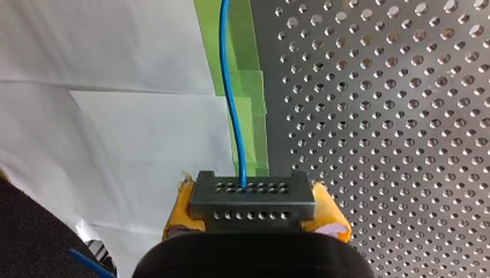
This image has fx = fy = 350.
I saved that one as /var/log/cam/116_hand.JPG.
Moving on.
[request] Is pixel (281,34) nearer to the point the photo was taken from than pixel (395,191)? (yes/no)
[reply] yes
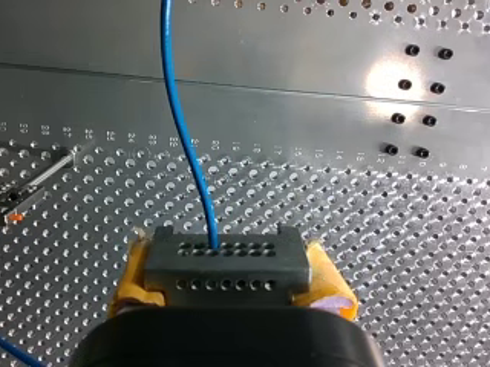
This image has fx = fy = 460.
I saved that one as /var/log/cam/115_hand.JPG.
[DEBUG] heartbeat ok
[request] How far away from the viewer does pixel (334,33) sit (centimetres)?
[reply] 41.6 centimeters
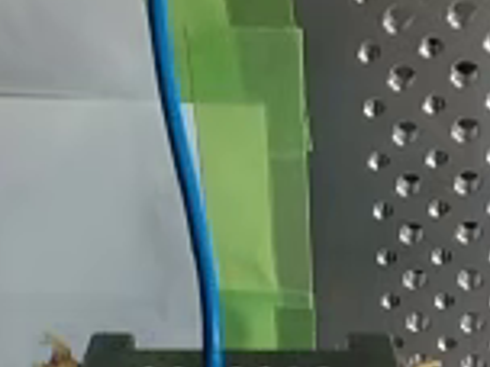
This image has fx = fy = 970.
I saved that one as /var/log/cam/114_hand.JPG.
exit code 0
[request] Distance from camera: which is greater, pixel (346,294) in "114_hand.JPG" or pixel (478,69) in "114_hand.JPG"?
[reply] pixel (346,294) in "114_hand.JPG"
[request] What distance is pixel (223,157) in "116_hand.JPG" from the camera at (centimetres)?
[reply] 40.1 centimeters
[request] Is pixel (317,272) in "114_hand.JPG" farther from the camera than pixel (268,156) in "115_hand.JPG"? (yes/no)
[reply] no
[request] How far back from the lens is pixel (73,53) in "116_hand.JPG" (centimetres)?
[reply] 38.2 centimeters
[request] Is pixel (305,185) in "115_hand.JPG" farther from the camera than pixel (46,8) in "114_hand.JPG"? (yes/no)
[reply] yes
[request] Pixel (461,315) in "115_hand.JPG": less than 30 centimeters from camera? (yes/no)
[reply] no
